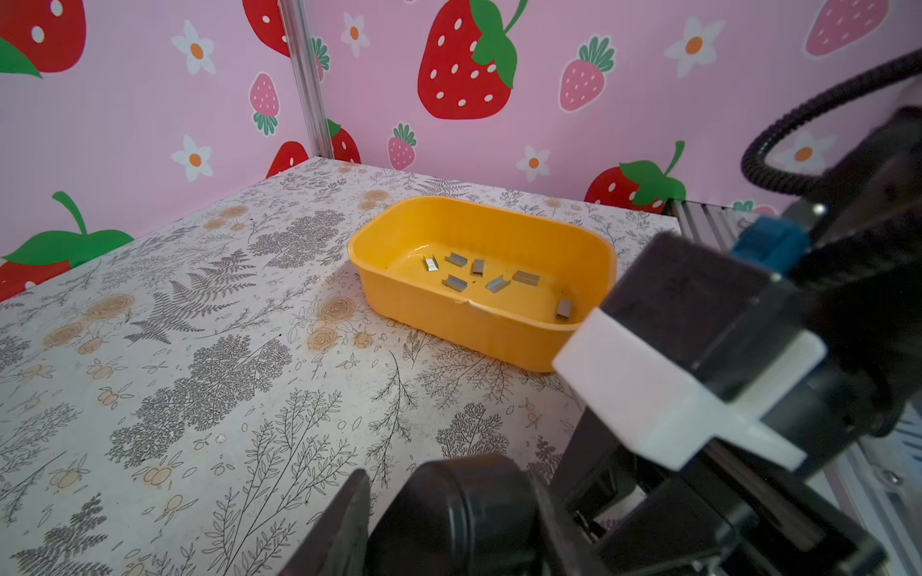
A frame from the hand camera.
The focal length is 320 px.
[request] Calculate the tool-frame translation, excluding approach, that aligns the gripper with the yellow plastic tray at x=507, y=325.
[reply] 4.8 cm to the right, 3.9 cm down
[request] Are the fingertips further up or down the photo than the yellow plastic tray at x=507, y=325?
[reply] Down
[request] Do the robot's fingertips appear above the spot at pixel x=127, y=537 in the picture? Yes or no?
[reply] Yes
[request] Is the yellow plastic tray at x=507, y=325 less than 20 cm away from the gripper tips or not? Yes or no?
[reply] Yes
